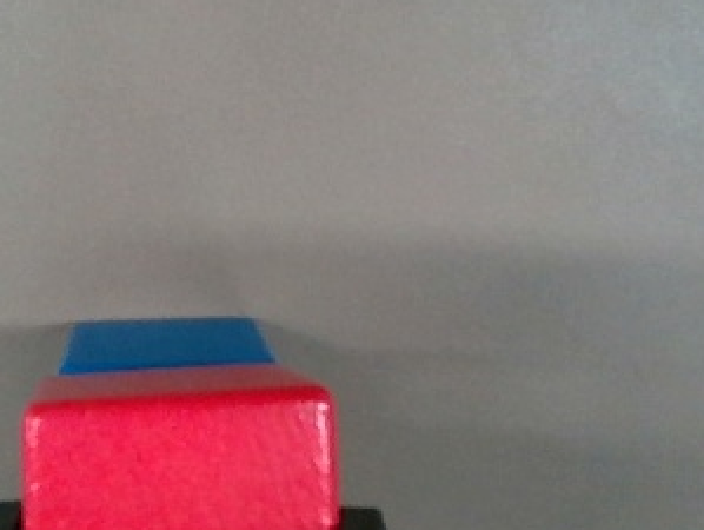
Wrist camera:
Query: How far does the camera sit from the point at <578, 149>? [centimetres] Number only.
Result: 26.5
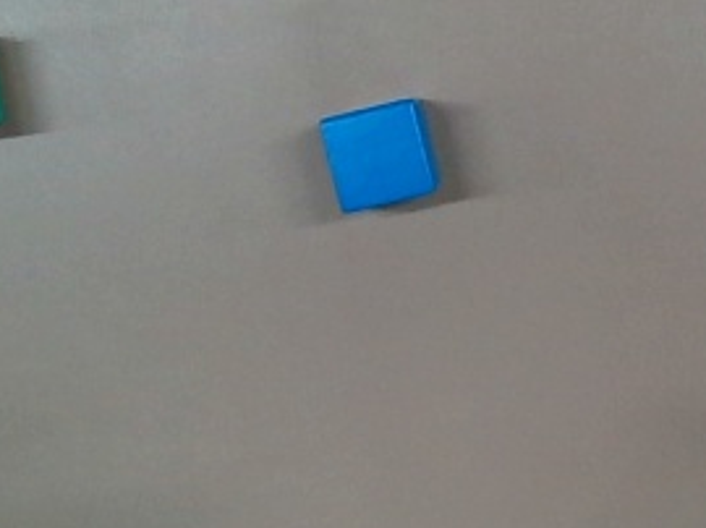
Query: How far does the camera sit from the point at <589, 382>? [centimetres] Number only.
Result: 56.8
